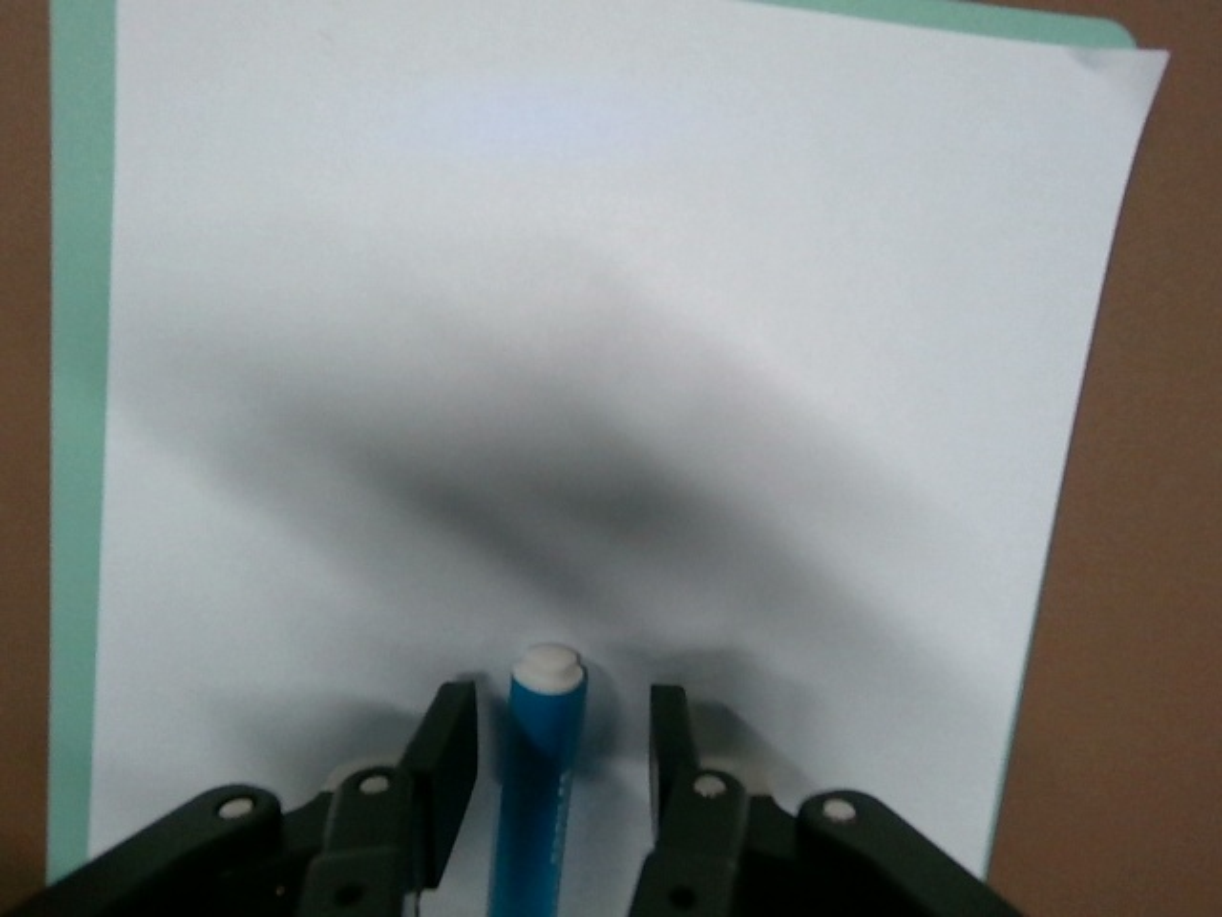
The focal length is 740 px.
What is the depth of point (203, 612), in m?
0.16
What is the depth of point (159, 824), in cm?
10.6
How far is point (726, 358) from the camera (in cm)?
15.9
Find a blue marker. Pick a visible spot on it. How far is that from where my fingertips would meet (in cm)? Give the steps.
Where the fingertips would meet: at (566, 730), depth ≈ 16.4 cm
Blue marker: at (545, 765), depth ≈ 16.0 cm
Forward = object depth - fingertip depth = 16.0 - 16.4 = -0.4 cm
Right of the fingertips ≈ -0.4 cm
Down from the fingertips ≈ 0.6 cm
Distance = √(forward² + right² + down²) = √((-0.4)² + (-0.4)² + 0.6²) = 0.8 cm
